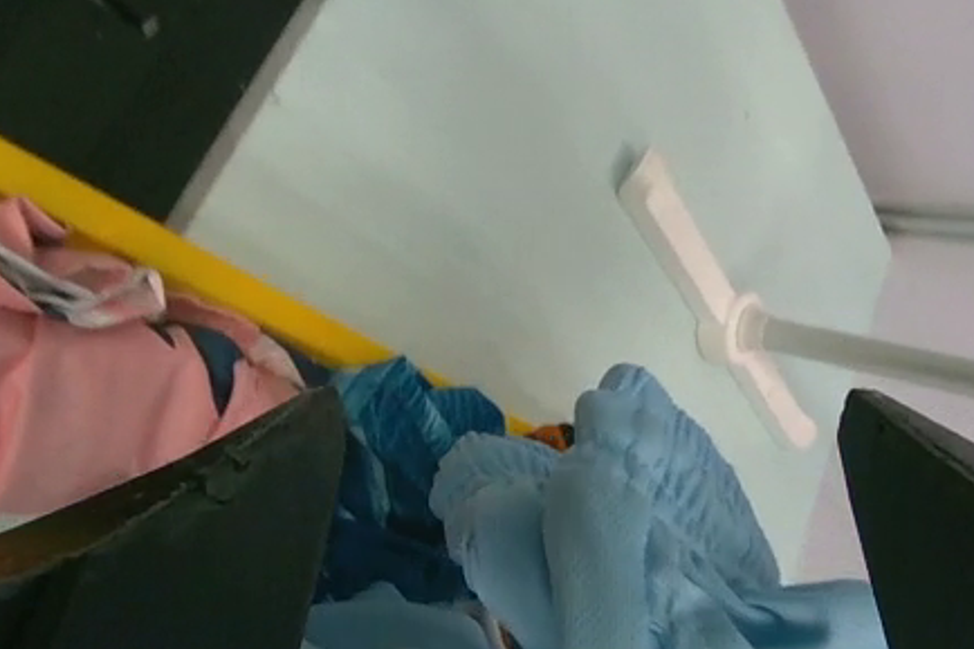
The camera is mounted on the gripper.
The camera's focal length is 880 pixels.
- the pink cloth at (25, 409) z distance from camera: 22.0 cm
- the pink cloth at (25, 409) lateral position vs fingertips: Left 14.3 cm
